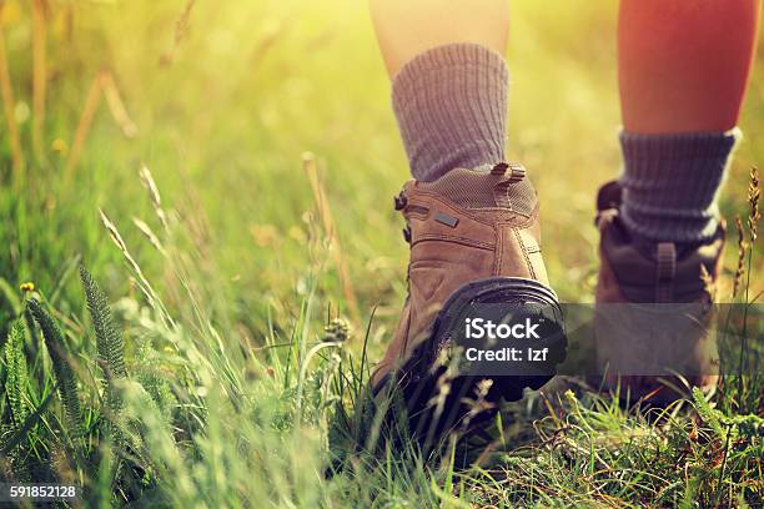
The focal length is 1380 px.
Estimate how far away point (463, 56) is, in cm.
111.6
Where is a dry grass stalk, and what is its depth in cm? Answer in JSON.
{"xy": [331, 233], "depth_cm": 114.0}
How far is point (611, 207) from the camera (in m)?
1.295
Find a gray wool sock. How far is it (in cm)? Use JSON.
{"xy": [452, 109], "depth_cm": 111.3}
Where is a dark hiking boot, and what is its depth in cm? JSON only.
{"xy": [457, 278], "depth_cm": 104.8}
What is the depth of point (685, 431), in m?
1.055
